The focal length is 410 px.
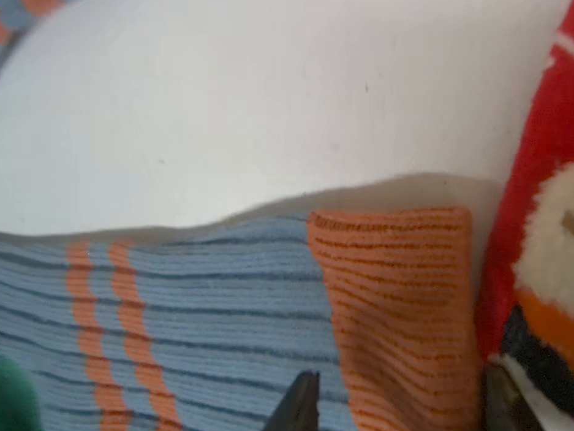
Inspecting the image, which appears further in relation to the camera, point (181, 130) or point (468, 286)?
point (181, 130)

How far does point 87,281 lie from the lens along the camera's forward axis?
0.514ft

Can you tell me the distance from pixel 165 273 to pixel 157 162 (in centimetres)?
3.2

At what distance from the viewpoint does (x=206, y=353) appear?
0.463 ft

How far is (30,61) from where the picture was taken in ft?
0.46

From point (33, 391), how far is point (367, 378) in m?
0.14

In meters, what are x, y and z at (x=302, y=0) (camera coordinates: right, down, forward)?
(0.004, -0.047, 0.095)

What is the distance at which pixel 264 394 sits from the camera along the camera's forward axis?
134 millimetres

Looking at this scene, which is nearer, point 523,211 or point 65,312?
point 523,211

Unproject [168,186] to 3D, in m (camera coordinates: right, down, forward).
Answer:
(-0.032, -0.009, 0.131)

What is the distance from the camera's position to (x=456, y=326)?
0.286 feet

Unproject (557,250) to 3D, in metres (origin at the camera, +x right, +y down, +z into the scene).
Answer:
(0.054, 0.007, 0.074)

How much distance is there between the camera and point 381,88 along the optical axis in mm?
92

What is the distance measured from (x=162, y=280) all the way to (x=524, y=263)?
0.11 metres

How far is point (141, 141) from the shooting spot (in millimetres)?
131

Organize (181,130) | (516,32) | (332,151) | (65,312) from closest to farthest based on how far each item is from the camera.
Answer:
(516,32)
(332,151)
(181,130)
(65,312)

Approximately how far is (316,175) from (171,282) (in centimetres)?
6.0

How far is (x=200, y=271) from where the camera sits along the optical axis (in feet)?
0.44

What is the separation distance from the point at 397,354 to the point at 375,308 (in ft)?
0.04

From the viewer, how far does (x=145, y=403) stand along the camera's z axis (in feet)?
0.53

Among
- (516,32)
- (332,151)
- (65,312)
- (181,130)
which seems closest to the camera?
(516,32)

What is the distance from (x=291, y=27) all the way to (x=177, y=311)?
8.8cm
